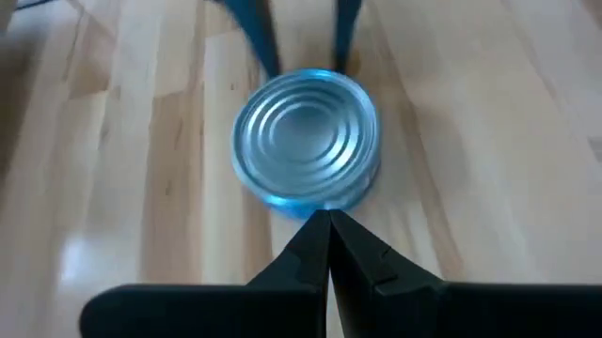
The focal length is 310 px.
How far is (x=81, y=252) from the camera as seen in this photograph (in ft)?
0.66

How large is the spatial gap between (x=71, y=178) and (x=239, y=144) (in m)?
0.15

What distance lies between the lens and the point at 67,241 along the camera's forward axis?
205 millimetres

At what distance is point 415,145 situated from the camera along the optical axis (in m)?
0.18

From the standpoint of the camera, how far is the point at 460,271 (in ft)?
0.51

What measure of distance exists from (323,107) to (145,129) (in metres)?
0.14

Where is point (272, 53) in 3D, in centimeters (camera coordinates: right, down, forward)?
(-2.0, -7.6, 19.6)

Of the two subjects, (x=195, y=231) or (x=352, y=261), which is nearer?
(x=352, y=261)

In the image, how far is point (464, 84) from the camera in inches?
7.52

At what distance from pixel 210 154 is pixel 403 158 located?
127mm

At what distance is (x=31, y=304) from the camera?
0.19 m

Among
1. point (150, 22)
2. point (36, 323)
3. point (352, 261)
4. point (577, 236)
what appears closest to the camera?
point (352, 261)

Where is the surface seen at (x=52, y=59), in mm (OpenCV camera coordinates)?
(-233, -104, 280)

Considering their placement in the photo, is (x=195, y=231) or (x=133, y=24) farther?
(x=133, y=24)

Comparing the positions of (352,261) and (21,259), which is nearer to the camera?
(352,261)

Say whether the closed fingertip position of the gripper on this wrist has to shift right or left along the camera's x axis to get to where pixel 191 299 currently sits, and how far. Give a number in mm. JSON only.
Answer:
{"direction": "left", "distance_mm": 23}

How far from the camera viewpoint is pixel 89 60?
27.0 centimetres

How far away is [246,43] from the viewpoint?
24.0 centimetres

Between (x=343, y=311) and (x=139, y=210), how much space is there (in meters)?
0.17

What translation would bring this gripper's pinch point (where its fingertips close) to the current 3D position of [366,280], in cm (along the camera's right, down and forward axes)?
(0.3, 0.3, -4.7)

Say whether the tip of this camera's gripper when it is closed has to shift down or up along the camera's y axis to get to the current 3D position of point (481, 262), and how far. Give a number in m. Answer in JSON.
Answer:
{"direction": "down", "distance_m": 0.027}

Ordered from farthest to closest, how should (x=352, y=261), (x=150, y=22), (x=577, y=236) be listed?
(x=150, y=22)
(x=577, y=236)
(x=352, y=261)

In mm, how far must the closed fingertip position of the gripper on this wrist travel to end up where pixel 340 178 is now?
44

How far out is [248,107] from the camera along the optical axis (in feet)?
0.56

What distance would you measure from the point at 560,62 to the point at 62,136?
1.171 feet

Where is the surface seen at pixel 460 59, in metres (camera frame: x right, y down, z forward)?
(0.103, -0.074, 0.198)

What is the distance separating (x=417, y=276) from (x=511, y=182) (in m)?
0.14
